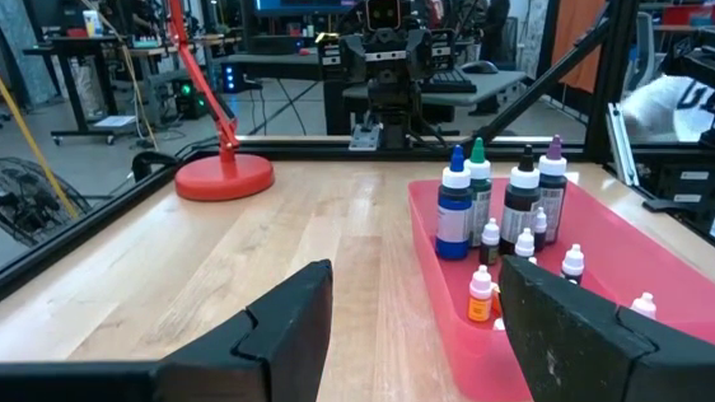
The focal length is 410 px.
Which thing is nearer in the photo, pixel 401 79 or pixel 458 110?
pixel 401 79

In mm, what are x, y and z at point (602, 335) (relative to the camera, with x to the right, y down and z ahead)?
(39, 21, 63)

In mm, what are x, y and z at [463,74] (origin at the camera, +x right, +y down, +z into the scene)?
(311, -370, 1185)

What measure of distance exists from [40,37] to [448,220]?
3.839m

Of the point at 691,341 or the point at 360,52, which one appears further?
the point at 360,52

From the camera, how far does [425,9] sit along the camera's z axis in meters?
0.671

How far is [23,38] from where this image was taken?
3.495 metres

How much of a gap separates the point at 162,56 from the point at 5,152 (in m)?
1.358

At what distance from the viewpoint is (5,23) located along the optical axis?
340.9 cm

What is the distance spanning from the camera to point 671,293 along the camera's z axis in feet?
1.035

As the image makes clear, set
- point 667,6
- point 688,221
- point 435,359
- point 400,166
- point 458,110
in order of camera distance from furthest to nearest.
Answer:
point 667,6 → point 458,110 → point 400,166 → point 688,221 → point 435,359

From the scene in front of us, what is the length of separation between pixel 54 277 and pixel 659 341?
51.8 cm

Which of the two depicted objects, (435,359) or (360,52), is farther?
(360,52)

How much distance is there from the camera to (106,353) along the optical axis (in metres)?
0.332

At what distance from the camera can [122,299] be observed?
394 mm

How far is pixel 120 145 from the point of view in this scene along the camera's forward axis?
3.257 meters

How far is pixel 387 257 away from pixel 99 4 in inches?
148.10

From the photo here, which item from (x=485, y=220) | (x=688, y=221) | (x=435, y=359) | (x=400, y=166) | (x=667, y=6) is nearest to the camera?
(x=435, y=359)

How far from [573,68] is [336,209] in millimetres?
474

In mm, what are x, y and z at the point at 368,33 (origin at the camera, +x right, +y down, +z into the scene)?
(15, -230, 562)

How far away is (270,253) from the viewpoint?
46.8 cm

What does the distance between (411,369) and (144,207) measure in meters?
0.455

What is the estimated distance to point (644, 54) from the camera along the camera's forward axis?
281.3 centimetres
